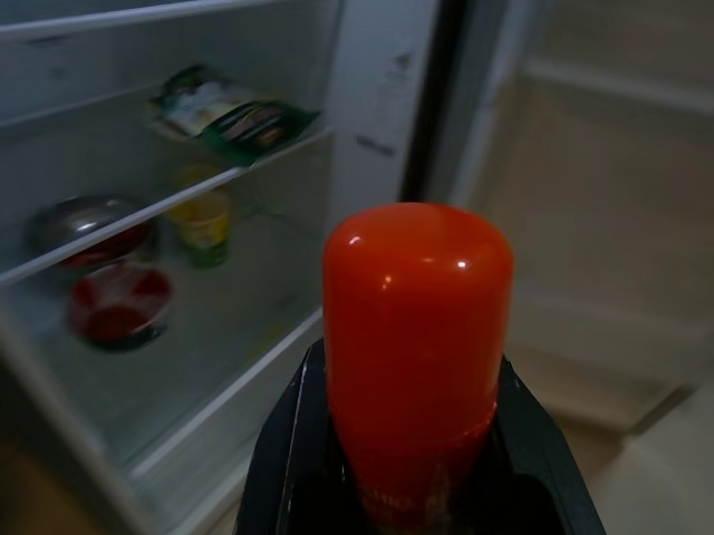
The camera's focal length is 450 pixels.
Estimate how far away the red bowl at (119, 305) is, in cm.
59.1
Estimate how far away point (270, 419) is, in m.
0.073
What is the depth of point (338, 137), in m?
0.699
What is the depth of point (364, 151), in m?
0.685
